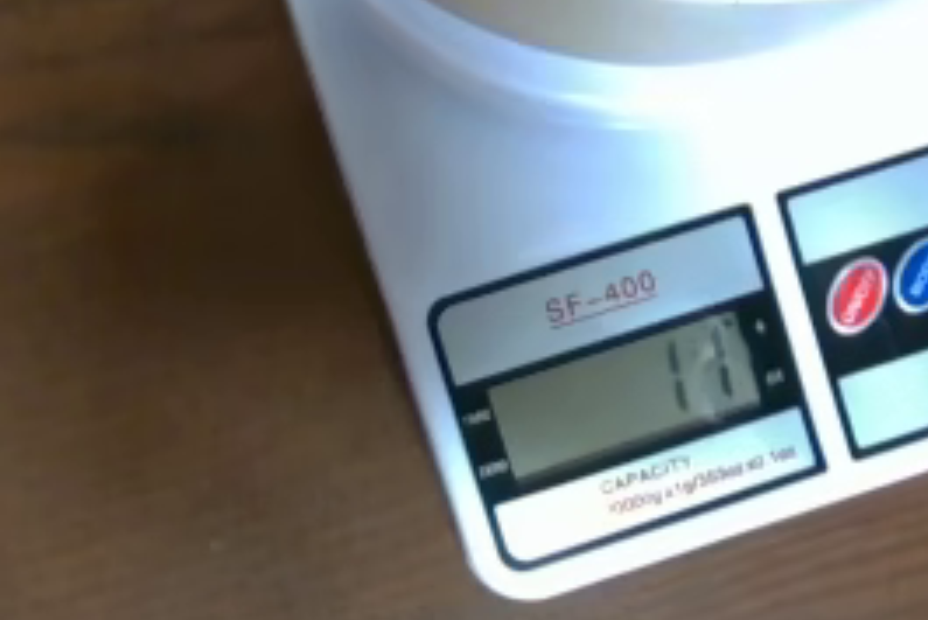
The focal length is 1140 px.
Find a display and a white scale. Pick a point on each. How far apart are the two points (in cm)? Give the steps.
Display: at (663, 383), depth ≈ 22.3 cm
White scale: at (765, 274), depth ≈ 22.4 cm
Offset across the image ≈ 2.9 cm
Depth offset = 22.4 - 22.3 = 0.1 cm
Straight-line distance = sqrt(offset across the image^2 + depth offset^2) = sqrt(2.9^2 + 0.1^2) = 2.9 cm
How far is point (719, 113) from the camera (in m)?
0.222
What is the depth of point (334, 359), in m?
0.239
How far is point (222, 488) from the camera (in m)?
0.236
